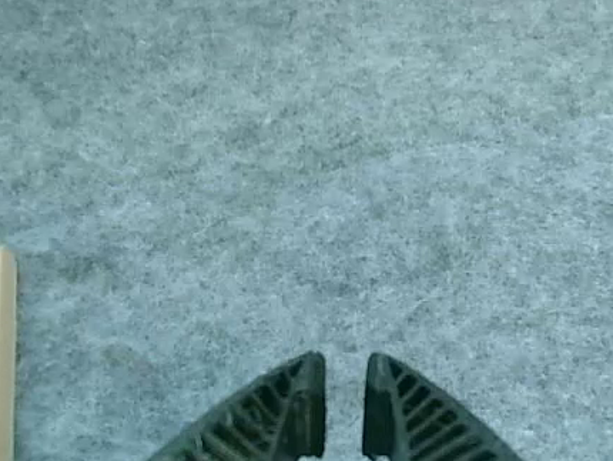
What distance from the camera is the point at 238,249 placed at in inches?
7.33

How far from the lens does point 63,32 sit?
227 millimetres

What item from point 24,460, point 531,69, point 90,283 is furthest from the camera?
point 531,69

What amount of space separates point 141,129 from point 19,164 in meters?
0.04

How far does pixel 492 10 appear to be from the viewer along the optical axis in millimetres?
223

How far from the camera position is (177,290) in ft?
0.59

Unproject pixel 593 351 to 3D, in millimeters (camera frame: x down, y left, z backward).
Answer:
(32, -77, -165)

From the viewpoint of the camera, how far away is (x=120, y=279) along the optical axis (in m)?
0.18

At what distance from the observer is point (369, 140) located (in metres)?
0.20

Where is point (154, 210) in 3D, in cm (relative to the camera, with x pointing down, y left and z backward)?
(-0.6, 4.4, -19.4)

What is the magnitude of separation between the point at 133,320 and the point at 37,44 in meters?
0.11

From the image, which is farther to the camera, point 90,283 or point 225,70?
point 225,70

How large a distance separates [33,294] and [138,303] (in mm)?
29

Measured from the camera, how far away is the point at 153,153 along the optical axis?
20.3cm

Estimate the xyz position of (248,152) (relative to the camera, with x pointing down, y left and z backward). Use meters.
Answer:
(-0.024, 0.018, -0.201)

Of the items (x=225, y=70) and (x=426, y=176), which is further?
(x=225, y=70)

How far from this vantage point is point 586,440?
0.508 ft

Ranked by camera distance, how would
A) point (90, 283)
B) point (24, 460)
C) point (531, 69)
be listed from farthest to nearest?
point (531, 69)
point (90, 283)
point (24, 460)

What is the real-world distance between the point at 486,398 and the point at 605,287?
0.05 m

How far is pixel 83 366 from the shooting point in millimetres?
173

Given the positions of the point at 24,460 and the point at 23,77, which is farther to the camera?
the point at 23,77

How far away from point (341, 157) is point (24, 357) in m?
0.10

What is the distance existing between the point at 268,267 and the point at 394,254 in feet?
0.12
